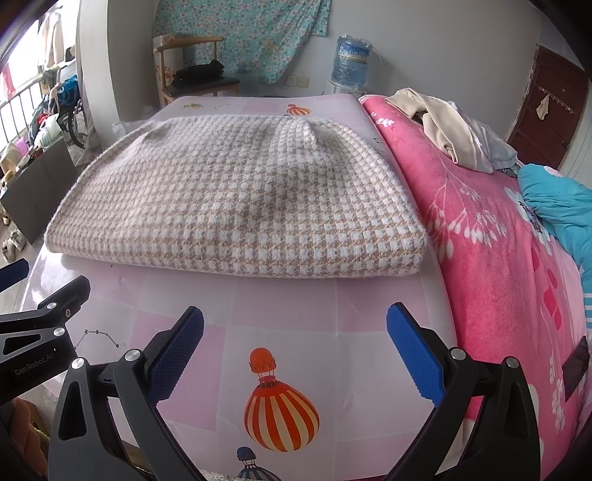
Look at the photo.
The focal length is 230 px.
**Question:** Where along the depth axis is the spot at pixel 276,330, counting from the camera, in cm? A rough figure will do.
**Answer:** 19 cm

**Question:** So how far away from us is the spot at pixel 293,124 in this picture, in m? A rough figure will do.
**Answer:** 0.31 m

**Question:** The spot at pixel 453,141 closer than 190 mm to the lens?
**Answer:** No

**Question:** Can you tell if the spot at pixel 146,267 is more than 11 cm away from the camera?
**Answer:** Yes

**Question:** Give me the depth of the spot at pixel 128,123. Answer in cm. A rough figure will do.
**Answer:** 102 cm

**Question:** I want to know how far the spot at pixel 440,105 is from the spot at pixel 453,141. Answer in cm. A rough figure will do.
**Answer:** 17 cm

